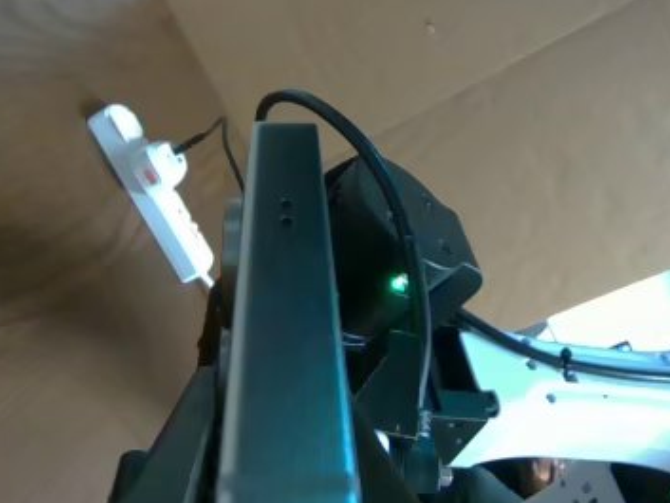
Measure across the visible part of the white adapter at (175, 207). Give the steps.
True span: about 20.5 cm
Edge pixels: (113, 105), (211, 265)
Span in the image = sqrt((211 - 113)^2 + (265 - 105)^2) = 188 px
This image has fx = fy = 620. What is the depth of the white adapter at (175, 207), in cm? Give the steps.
Distance from the camera = focal length * true span / span in the image = 620 * 20.5 / 188 = 67.6 cm
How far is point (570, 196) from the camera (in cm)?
96.3
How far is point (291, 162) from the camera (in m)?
0.112
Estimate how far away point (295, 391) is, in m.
0.073
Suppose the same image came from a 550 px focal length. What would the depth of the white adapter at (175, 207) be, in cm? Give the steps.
Distance from the camera = focal length * true span / span in the image = 550 * 20.5 / 188 = 60.0 cm
